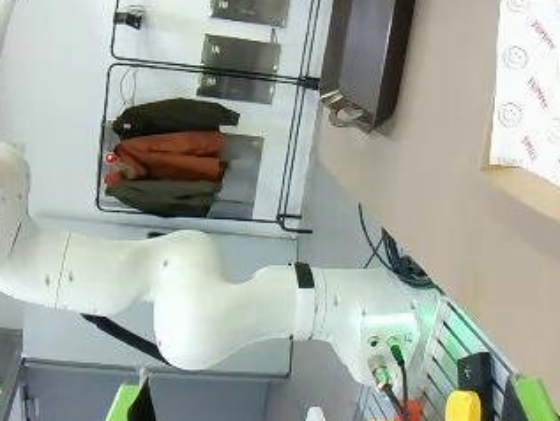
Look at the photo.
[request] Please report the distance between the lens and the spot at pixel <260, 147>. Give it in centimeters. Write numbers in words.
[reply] four hundred thirty-four centimetres
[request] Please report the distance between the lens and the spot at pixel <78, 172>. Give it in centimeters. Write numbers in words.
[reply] four hundred nineteen centimetres
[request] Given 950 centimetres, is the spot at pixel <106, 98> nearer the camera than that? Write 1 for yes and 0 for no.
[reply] 1
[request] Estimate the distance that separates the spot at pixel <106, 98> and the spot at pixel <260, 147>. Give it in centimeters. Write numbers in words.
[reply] one hundred nine centimetres
